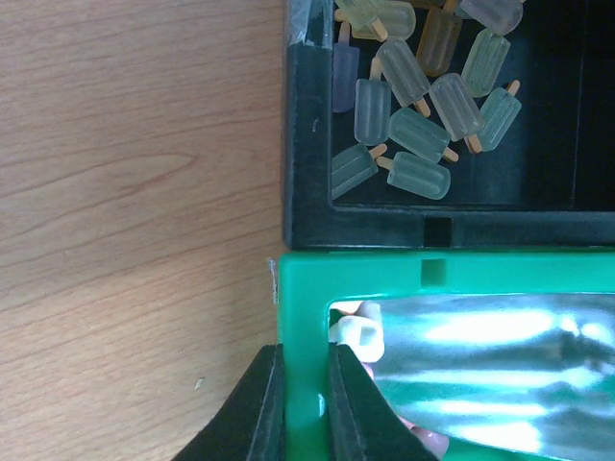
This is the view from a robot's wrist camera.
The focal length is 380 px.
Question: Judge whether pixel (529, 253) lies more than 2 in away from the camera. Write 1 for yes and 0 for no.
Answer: 1

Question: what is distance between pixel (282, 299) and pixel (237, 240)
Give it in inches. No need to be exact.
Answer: 3

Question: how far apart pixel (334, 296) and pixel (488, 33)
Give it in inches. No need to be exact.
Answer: 6

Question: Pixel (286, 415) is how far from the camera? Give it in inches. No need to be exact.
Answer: 3

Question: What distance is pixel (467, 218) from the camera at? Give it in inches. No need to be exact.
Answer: 3

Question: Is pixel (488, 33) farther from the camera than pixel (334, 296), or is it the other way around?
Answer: pixel (488, 33)

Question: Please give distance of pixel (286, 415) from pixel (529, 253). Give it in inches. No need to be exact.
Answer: 3

